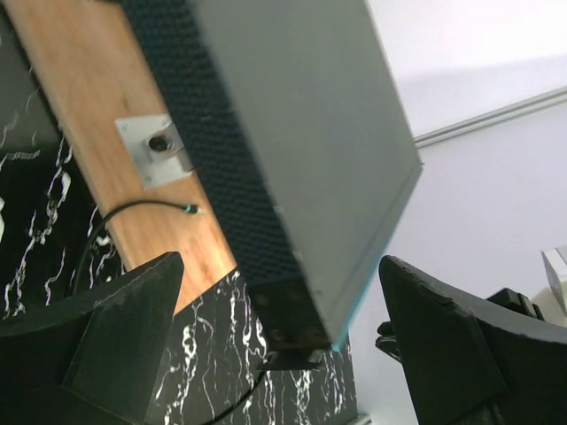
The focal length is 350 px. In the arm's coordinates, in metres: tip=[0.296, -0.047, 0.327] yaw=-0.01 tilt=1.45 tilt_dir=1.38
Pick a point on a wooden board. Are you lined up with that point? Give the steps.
Wooden board: at (87, 61)
Where the gripper would land if it went straight down: (264, 264)
Offset right in the image: about -0.014 m
Offset up in the image: about 0.329 m
Image right, in the arm's axes = (cos(yaw), sin(yaw)) = (cos(-0.01), sin(-0.01)) = (1.000, -0.010)
Image up, in the arm's axes = (-sin(yaw), cos(yaw)) = (0.010, 1.000)
Move = offset right * image right + offset up * image up = -0.014 * (1.000, -0.010) + 0.329 * (0.010, 1.000) = (-0.011, 0.329) m
New position = tip + move = (0.296, -0.047) + (-0.011, 0.329) = (0.285, 0.282) m
Distance to move = sqrt((-0.011)^2 + 0.329^2) = 0.329 m
Lined up (within 0.02 m)? 0.329 >= 0.02, so no
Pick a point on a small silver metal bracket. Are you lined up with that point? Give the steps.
Small silver metal bracket: at (152, 141)
Where the gripper would land if it went straight down: (264, 264)
Offset right in the image: about 0.082 m (measured parallel to the ground, though from here the point appears left of the landing spot)
Offset up in the image: about 0.252 m
Image right, in the arm's axes = (cos(yaw), sin(yaw)) = (cos(-0.01), sin(-0.01)) = (1.000, -0.010)
Image up, in the arm's axes = (-sin(yaw), cos(yaw)) = (0.010, 1.000)
Move = offset right * image right + offset up * image up = 0.082 * (1.000, -0.010) + 0.252 * (0.010, 1.000) = (0.085, 0.251) m
New position = tip + move = (0.296, -0.047) + (0.085, 0.251) = (0.381, 0.204) m
Distance to move = sqrt(0.085^2 + 0.251^2) = 0.265 m
Lined up (within 0.02 m)? 0.265 >= 0.02, so no
